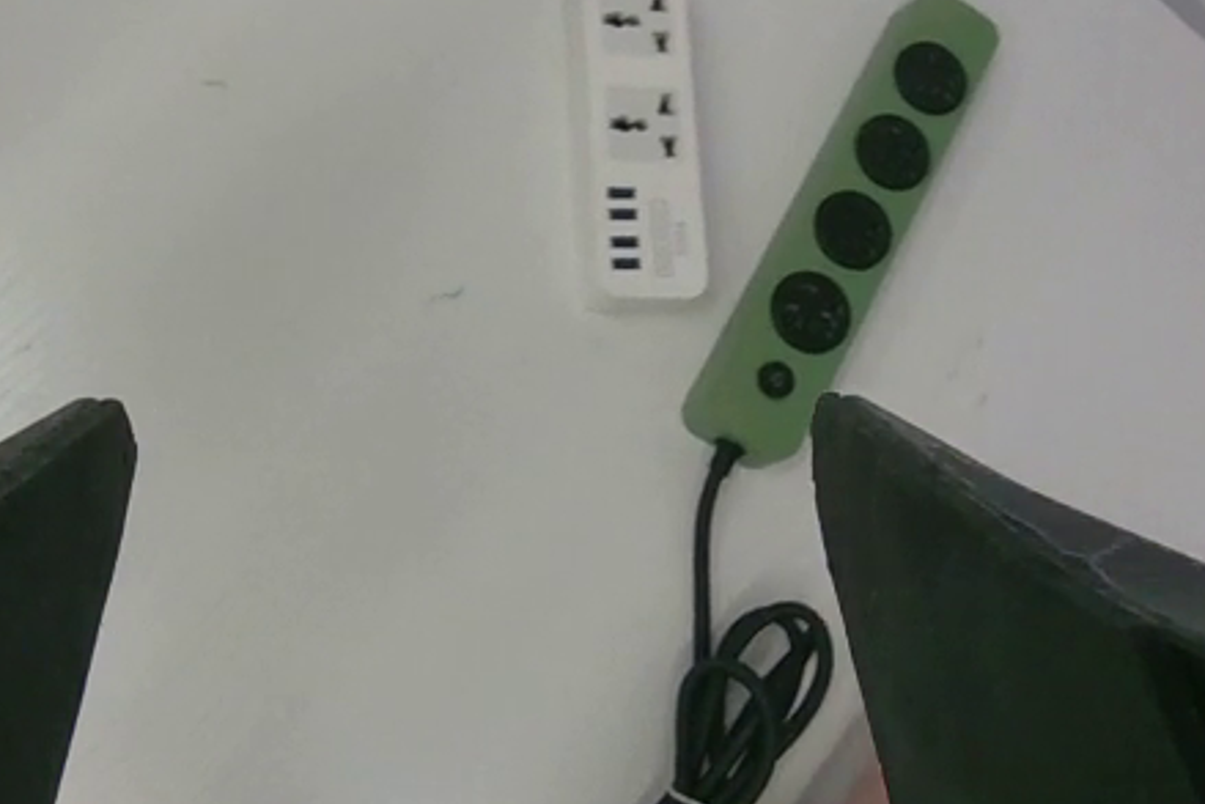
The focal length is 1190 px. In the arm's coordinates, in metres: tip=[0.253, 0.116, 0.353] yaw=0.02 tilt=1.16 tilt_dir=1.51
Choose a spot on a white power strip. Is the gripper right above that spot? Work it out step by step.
White power strip: at (640, 223)
Spot straight below the gripper: (317, 547)
Gap right in the image ≈ 0.130 m
Gap up in the image ≈ 0.134 m
Image right, in the arm's axes = (cos(yaw), sin(yaw)) = (cos(0.02), sin(0.02)) = (1.000, 0.020)
Image up, in the arm's axes = (-sin(yaw), cos(yaw)) = (-0.020, 1.000)
Move = gap right · image right + gap up · image up = 0.130 · (1.000, 0.020) + 0.134 · (-0.020, 1.000) = (0.127, 0.137) m
Goal = tip + move = (0.253, 0.116) + (0.127, 0.137) = (0.380, 0.253) m
Length of the move = √(0.127² + 0.137²) = 0.187 m
Lined up (within 0.02 m)? 0.187 ≥ 0.02, so no
